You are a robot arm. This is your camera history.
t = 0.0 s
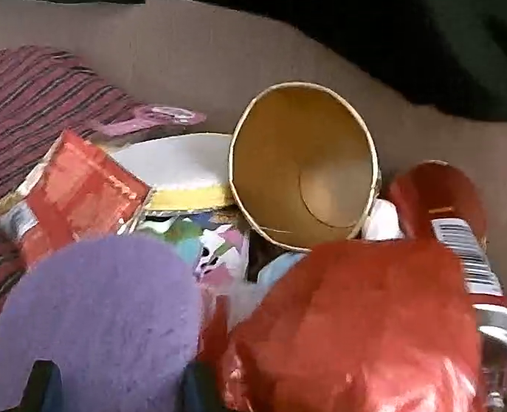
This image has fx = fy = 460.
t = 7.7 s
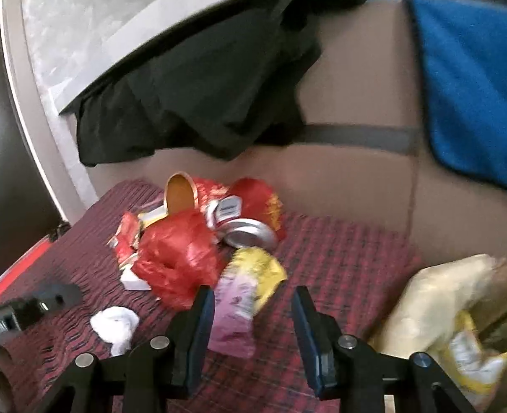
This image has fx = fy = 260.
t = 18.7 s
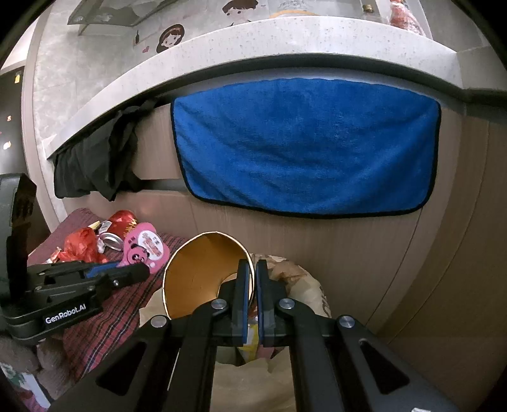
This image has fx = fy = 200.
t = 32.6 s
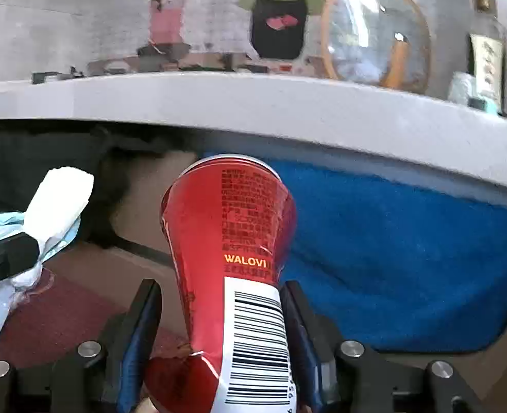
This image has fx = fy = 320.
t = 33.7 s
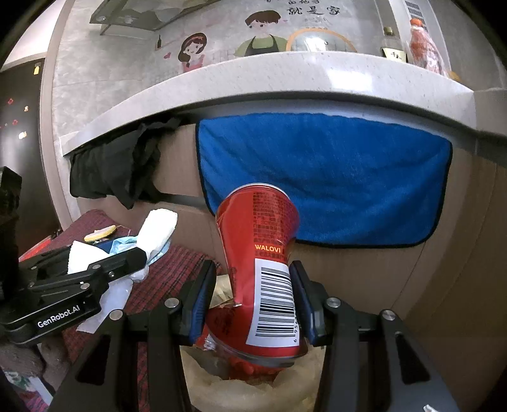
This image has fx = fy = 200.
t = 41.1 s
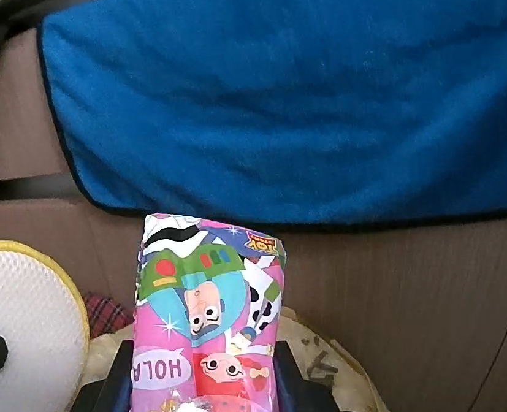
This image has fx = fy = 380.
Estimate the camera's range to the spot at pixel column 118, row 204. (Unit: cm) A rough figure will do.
27
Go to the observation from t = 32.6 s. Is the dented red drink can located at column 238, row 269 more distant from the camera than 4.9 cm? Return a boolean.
True
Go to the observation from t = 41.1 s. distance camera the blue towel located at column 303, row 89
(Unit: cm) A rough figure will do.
21
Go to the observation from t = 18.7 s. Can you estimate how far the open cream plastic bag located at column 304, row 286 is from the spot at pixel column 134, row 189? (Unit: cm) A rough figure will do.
36
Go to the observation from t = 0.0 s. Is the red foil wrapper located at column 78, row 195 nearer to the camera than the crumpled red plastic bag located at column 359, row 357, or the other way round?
crumpled red plastic bag
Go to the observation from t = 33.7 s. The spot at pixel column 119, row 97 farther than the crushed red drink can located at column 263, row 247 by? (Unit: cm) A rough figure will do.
71
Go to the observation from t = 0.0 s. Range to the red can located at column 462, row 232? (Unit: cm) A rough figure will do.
17
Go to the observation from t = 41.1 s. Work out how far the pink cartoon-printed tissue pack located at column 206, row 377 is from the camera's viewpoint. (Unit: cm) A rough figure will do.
9
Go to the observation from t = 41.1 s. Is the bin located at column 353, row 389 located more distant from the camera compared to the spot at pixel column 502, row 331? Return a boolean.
False
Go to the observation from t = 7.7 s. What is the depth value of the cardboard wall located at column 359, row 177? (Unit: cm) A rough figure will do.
27
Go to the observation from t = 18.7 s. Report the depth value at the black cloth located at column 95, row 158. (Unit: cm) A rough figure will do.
31
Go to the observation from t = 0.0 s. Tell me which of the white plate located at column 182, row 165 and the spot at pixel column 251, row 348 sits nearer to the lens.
spot at pixel column 251, row 348
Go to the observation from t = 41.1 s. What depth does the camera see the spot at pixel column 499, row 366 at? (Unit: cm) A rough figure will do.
27
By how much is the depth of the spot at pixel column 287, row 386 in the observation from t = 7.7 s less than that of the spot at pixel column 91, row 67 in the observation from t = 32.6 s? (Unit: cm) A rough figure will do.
88
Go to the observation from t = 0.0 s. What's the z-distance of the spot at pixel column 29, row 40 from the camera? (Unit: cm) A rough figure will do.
41
